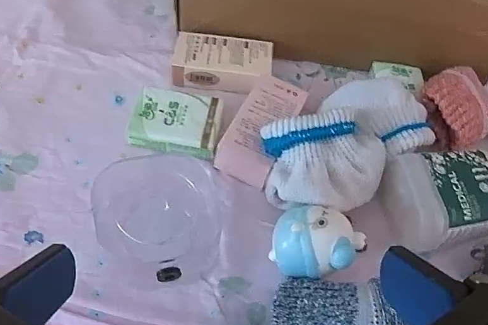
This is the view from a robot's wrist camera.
Prompt: Rotating the image by a half turn, which half holds the green tissue pack near <169, 119>, right or left?
Response: Right

Prompt: Would you need to add to the green tissue pack near <169, 119>'s x-coordinate to reach the centre's x?
Response: Yes

